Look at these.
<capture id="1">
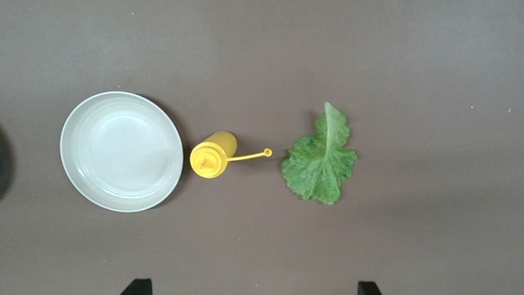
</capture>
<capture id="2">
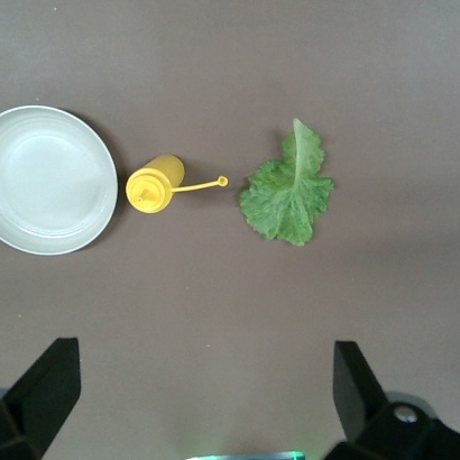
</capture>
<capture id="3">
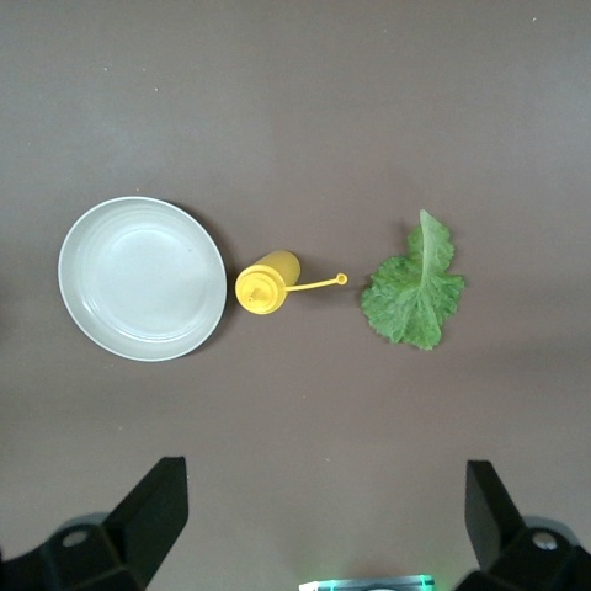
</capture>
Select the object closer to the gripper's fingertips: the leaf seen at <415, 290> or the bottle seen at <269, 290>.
bottle
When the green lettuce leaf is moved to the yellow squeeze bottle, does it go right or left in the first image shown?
left
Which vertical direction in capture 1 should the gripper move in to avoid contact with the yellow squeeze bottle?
down
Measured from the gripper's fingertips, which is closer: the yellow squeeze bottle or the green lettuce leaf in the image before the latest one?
yellow squeeze bottle
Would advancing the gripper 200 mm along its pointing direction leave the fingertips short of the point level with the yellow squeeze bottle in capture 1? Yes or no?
Yes
